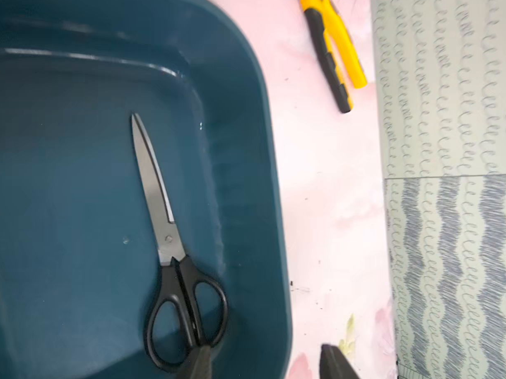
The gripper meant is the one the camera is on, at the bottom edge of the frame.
(1) does the gripper's pointing line pass within 3 cm of the dark blue-handled scissors
Solution: No.
(2) What is the projected distance from the fingertips to the dark blue-handled scissors along the approach direction, in cm? No need to be exact.
Solution: 9 cm.
